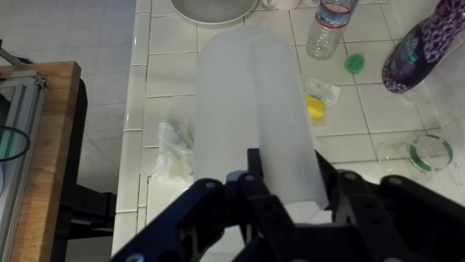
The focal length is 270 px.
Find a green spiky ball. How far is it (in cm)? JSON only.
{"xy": [354, 63], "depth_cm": 55.4}
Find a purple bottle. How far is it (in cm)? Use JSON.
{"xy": [410, 58], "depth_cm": 46.9}
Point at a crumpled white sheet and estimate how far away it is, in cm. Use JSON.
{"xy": [172, 156], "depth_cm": 47.1}
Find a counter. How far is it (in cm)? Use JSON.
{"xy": [171, 72], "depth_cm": 57.0}
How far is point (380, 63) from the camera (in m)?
0.563
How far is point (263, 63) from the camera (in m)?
0.188
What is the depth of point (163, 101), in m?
0.546
